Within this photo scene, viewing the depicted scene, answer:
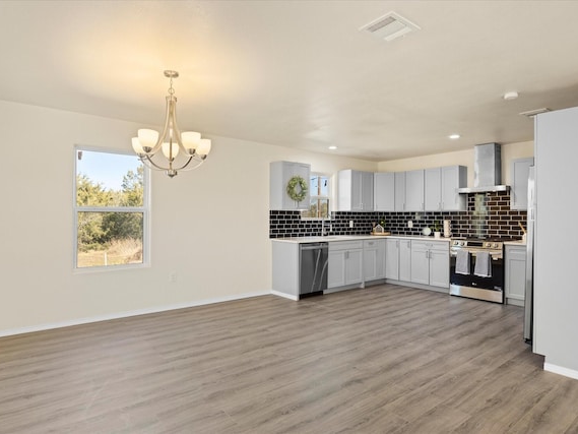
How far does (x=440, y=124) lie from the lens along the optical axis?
4.70 metres

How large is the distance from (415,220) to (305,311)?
3.47 meters

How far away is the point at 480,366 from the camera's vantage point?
3132 mm

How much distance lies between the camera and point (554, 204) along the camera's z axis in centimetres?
304

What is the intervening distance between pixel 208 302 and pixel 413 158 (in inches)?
188

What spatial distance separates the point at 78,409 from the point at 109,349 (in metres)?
1.13

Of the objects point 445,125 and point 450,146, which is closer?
point 445,125

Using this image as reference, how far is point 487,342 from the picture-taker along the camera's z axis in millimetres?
3743

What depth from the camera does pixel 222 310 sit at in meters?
4.95

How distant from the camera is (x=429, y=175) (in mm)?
6680

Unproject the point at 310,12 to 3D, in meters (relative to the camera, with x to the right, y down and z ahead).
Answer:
(0.12, -1.18, 2.12)

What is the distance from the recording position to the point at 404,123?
184 inches

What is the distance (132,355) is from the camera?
132 inches

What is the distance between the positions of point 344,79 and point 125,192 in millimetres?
3136

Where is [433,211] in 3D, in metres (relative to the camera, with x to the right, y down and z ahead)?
(2.72, -0.10, 6.94)

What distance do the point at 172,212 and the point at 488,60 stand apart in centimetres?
396

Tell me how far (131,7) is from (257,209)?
3994 mm

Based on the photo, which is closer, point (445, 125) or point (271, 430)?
point (271, 430)

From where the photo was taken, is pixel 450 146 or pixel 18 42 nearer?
pixel 18 42

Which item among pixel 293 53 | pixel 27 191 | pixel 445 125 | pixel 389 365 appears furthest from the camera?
pixel 445 125

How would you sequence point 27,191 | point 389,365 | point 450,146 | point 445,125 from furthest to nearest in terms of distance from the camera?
1. point 450,146
2. point 445,125
3. point 27,191
4. point 389,365

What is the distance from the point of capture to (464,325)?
4302 millimetres

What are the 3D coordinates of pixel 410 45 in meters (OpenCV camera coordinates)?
(0.83, -1.18, 2.53)
